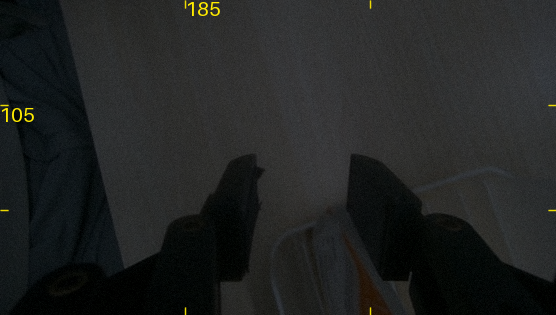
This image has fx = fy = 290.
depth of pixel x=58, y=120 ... 0.315 metres.
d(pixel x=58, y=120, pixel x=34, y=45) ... 0.106 metres.
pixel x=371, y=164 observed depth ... 0.093 metres.
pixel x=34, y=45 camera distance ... 0.339 metres.
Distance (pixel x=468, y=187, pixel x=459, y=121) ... 0.104 metres.
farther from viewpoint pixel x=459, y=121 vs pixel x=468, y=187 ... Pixel x=459, y=121.
